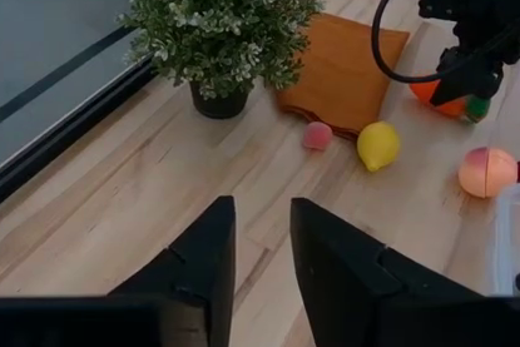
**Imagine showing someone this image flipped left-to-right; which object would they see farther right, the potted plant at x=222, y=8 or the lemon at x=379, y=139?
Options: the lemon | the potted plant**
the potted plant

**Tapping the lemon at x=379, y=139 on its left side as the camera sees it: will that move the lemon at x=379, y=139 away from the potted plant at x=222, y=8?
Options: no | yes**
yes

**If the image were displayed upside down on a monitor, which of the potted plant at x=222, y=8 or the lemon at x=379, y=139 would a viewer see further down the screen?
Options: the lemon | the potted plant**
the potted plant

